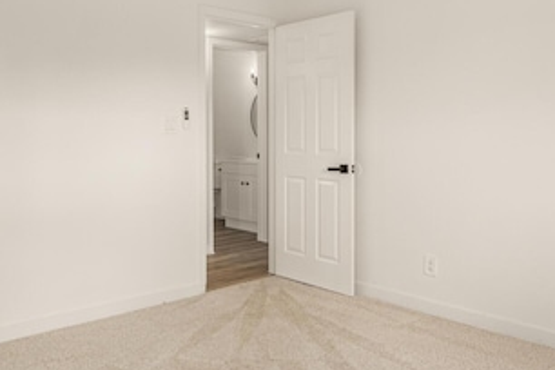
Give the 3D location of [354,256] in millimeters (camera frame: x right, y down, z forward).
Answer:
(537, 512, 4096)

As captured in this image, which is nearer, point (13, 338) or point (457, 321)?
point (13, 338)

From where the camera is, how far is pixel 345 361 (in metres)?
2.93

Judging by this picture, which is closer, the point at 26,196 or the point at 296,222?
the point at 26,196

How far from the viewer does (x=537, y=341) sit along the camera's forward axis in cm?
333

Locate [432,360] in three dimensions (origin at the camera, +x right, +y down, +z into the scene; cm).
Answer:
(78, 90, 302)

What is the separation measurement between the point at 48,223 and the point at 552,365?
2843 mm

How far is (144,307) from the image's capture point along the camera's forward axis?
3.63m

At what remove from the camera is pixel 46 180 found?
3.08m

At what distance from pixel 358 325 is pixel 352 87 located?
1625 mm

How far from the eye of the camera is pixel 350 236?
4.03 meters

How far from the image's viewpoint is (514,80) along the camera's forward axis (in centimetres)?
331

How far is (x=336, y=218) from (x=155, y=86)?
5.40ft

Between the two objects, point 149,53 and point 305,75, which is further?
point 305,75

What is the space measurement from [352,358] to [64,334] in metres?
1.65

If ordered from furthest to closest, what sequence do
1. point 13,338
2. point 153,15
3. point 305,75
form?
point 305,75
point 153,15
point 13,338

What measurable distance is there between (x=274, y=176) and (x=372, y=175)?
0.86m

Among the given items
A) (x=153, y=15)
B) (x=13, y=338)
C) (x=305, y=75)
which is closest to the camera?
(x=13, y=338)

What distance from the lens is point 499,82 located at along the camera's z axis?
133 inches

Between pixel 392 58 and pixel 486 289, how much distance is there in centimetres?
161

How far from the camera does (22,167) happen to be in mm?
2974

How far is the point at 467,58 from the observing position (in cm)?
349

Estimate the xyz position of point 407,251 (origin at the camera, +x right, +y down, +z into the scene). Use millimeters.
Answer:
(858, 438, 3869)
